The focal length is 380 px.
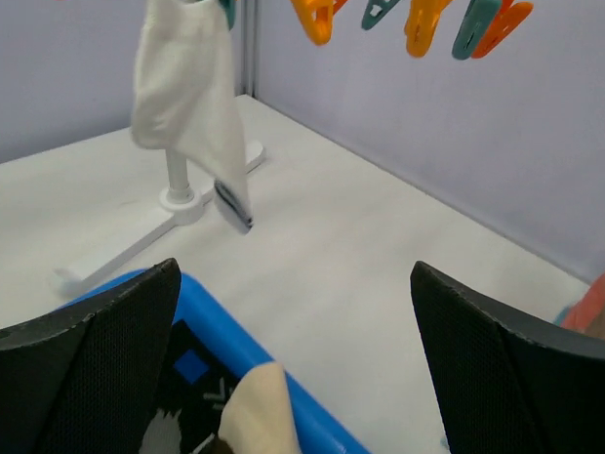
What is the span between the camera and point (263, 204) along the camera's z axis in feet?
1.856

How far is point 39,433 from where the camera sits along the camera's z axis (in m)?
0.071

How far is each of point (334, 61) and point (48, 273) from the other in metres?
0.558

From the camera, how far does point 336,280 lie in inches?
18.52

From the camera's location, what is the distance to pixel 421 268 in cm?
14.1

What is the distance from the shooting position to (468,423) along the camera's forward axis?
9.9cm

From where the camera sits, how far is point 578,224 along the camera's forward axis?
521 millimetres

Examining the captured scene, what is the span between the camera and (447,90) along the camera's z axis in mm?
571

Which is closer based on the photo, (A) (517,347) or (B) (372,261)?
(A) (517,347)

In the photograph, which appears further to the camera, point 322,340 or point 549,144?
point 549,144

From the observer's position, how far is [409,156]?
664 mm

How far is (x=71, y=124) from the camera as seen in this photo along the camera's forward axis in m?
0.639

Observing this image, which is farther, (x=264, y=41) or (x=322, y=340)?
(x=264, y=41)

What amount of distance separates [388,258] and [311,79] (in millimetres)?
414

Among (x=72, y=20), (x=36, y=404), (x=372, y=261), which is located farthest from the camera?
(x=72, y=20)

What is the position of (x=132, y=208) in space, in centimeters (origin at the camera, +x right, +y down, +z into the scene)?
(-23.6, -2.6, 52.7)

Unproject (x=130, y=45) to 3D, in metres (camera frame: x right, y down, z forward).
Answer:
(-0.292, -0.308, 0.641)

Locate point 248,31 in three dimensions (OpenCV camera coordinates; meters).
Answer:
(-0.111, -0.399, 0.776)

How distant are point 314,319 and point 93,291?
0.782ft

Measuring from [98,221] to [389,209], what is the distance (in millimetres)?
416

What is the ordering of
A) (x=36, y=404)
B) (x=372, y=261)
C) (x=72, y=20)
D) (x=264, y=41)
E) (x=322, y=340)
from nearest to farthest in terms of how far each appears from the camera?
1. (x=36, y=404)
2. (x=322, y=340)
3. (x=372, y=261)
4. (x=72, y=20)
5. (x=264, y=41)

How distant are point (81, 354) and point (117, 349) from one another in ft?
0.055

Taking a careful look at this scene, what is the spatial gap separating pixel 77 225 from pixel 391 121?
50.9cm
